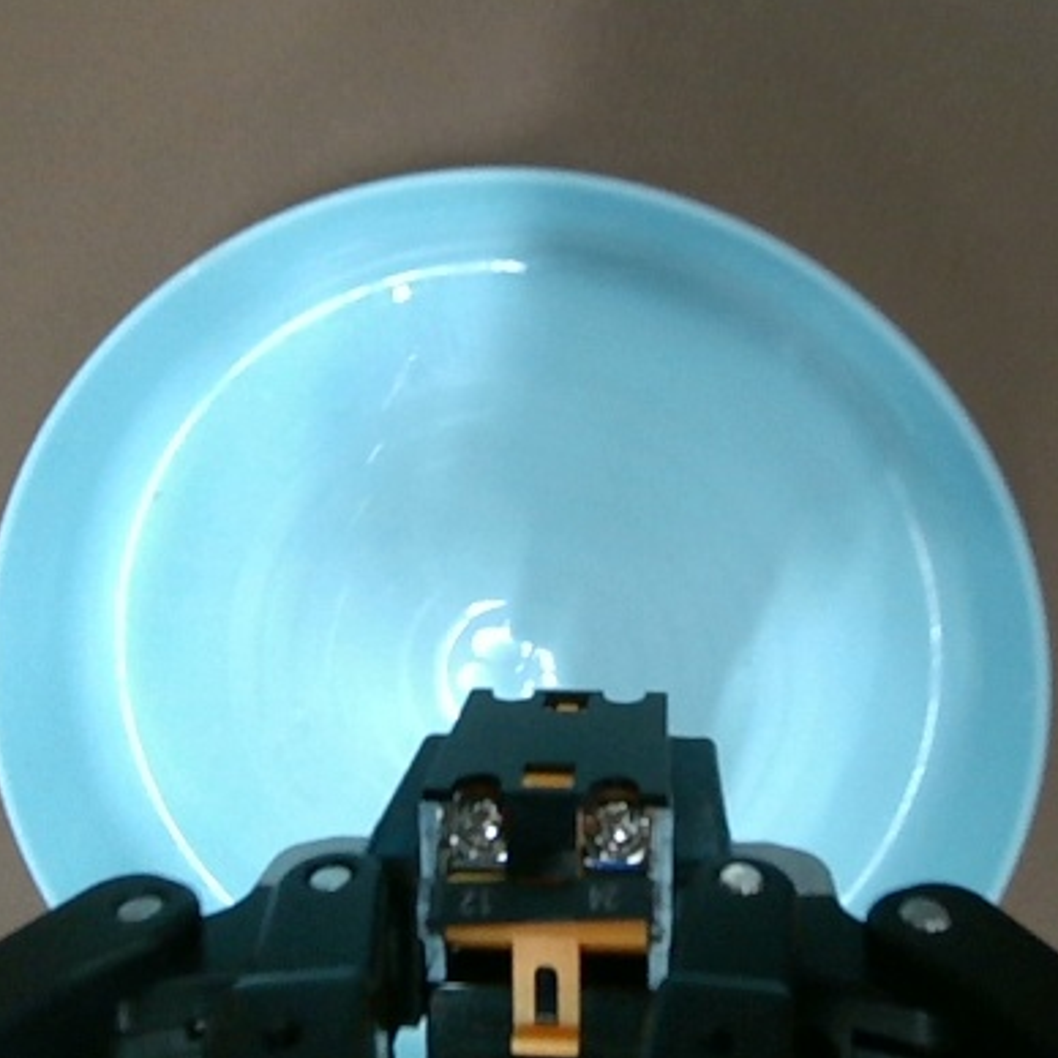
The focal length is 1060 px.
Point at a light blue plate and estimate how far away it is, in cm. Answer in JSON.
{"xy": [508, 429], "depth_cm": 19.0}
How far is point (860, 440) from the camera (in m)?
0.19
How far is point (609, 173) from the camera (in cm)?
18.8
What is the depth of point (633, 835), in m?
0.12
